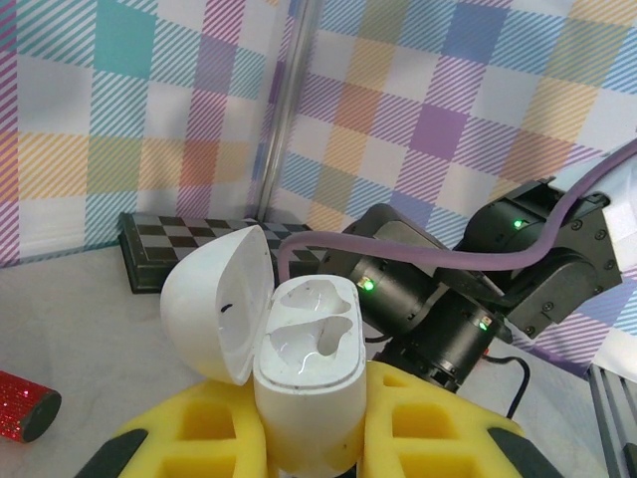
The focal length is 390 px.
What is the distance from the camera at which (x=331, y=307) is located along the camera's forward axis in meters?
0.08

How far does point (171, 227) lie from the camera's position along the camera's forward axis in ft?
2.07

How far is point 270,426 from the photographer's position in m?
0.07

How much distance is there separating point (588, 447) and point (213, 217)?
2.374 ft

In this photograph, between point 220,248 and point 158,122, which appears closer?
point 220,248

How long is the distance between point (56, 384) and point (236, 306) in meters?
0.38

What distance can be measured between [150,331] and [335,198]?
0.52 metres

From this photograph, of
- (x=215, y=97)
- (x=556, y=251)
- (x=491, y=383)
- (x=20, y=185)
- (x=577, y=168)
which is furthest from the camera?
(x=215, y=97)

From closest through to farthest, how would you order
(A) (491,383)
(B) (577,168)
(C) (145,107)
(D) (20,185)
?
1. (B) (577,168)
2. (D) (20,185)
3. (A) (491,383)
4. (C) (145,107)

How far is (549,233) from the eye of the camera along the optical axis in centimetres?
21.0

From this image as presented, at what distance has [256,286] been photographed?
0.268 ft

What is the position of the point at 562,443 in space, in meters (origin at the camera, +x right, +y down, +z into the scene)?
(0.298, 0.242, 0.461)

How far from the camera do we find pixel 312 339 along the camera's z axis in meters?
0.07

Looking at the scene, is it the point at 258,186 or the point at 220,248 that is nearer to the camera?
the point at 220,248

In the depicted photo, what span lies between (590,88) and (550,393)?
47.8cm

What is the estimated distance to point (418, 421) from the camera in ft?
0.23

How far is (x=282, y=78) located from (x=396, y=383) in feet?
2.83

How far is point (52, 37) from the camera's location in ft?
1.50

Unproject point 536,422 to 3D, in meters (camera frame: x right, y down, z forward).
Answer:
(0.280, 0.228, 0.484)

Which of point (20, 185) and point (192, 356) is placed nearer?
point (192, 356)

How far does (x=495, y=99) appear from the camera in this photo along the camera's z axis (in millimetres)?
685

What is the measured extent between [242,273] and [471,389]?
20.73 inches

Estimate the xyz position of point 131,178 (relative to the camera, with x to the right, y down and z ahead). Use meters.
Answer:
(-0.292, -0.099, 0.627)
